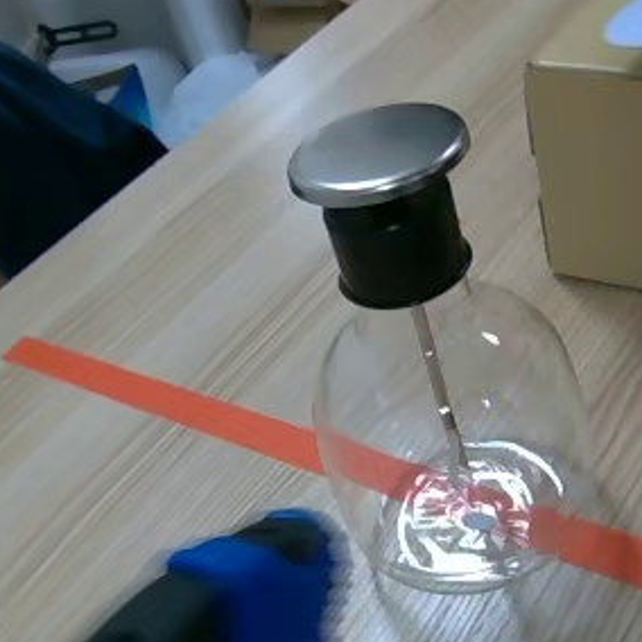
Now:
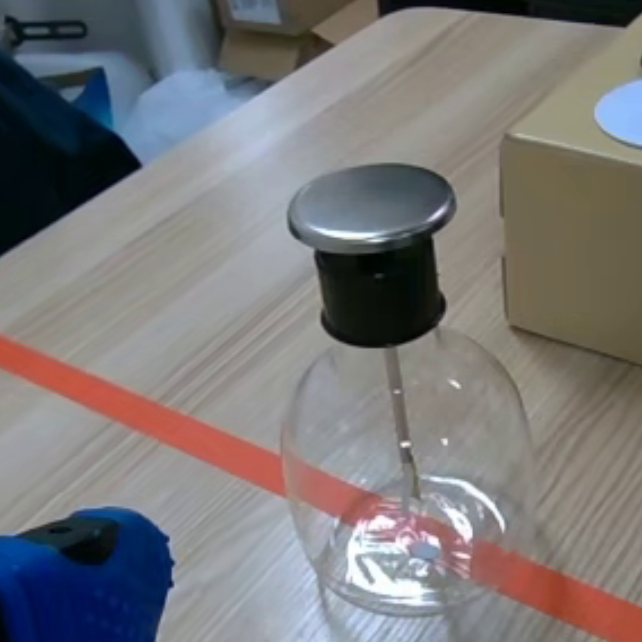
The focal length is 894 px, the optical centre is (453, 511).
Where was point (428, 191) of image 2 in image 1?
[438, 128]
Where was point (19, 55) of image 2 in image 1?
[53, 62]
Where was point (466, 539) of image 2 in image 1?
[523, 505]
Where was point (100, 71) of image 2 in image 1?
[133, 68]
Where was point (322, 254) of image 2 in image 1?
[330, 211]
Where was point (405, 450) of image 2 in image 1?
[447, 417]
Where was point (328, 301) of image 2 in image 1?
[344, 263]
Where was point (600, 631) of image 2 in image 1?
out of view
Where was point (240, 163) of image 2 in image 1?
[264, 137]
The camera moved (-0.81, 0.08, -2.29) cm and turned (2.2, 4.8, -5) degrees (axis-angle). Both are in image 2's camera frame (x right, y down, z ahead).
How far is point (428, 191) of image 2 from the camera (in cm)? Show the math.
Same point in image 1: (438, 128)
Lens distortion: small
With the camera's turn undone = (438, 128) rotated by (-2.2, -4.8, 5) degrees = (395, 164)
Shift in x = 395 - 428 = -33 px
Pixels from centre = 395 - 453 = -58 px
Depth = (focal length * move right - pixels from centre * move ahead) / shift = (894 * (-0.81) - (-58) * (-2.29)) / (-33) = (-724.14 - 132.82) / (-33) = -856.96 / (-33) = 26.0 cm
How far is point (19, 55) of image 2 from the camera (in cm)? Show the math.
Same point in image 1: (53, 62)
Lens distortion: too large to triangulate
Depth by eye: about 232.9 cm
